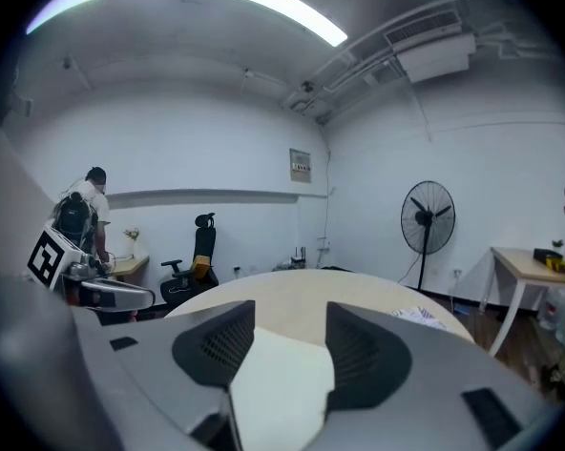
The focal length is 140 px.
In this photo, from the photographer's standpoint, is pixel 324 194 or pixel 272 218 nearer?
pixel 272 218

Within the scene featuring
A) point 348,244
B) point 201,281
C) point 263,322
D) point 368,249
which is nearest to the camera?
point 263,322

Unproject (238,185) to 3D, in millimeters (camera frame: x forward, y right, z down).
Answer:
(1818, -580, -524)

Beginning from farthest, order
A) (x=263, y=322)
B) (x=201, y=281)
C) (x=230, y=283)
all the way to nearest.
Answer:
(x=201, y=281)
(x=230, y=283)
(x=263, y=322)

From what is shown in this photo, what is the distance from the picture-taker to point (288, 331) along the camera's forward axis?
36.4cm

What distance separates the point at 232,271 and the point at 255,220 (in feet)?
2.596

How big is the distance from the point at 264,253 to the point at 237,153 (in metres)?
1.470

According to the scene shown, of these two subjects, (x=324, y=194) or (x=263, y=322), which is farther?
(x=324, y=194)

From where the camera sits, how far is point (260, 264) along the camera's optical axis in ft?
6.969

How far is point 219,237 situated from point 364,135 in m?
2.727

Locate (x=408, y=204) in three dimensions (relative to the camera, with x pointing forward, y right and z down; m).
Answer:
(1.187, 1.303, -0.232)

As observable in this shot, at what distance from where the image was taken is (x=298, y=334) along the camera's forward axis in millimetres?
349

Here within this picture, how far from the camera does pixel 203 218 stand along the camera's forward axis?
1.500 meters

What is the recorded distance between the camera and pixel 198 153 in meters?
1.543

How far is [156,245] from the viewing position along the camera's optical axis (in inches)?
55.80

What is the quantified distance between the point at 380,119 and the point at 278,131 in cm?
163.0

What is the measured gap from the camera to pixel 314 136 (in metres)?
2.510

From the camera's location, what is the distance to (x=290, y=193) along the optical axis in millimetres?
2245

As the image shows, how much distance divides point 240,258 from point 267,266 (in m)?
0.451

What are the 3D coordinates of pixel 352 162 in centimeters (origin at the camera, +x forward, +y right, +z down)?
(222.6, 119.7, -109.9)

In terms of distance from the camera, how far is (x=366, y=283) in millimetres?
600

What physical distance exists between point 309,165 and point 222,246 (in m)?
1.957

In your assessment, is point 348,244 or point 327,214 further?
point 327,214
